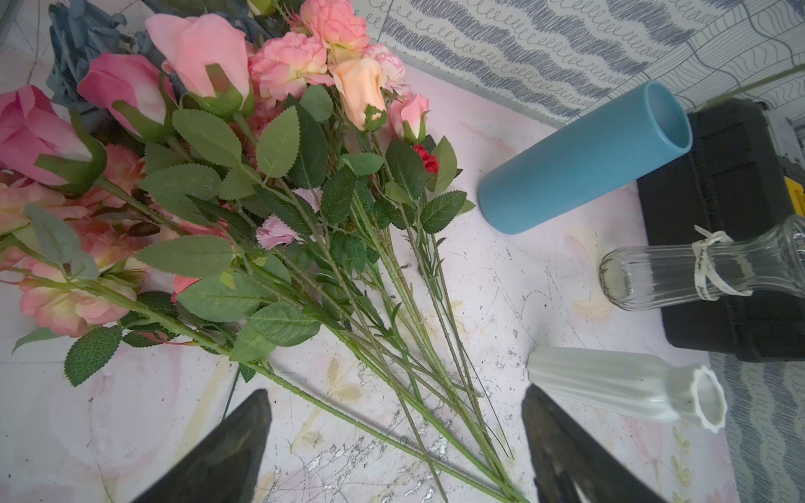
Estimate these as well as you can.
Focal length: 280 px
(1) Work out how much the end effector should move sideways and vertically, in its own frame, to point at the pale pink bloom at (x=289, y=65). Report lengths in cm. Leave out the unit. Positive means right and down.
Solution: (-8.4, -10.5)
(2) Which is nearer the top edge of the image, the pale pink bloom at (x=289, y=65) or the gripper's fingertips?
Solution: the pale pink bloom at (x=289, y=65)
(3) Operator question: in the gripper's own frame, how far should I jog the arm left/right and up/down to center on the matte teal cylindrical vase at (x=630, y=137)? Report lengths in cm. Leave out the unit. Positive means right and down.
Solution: (21.1, -5.4)
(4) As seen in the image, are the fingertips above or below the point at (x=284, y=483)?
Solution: above
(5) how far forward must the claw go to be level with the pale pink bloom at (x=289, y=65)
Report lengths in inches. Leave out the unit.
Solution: 7.6
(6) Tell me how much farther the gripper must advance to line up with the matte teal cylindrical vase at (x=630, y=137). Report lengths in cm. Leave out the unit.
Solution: 20.5
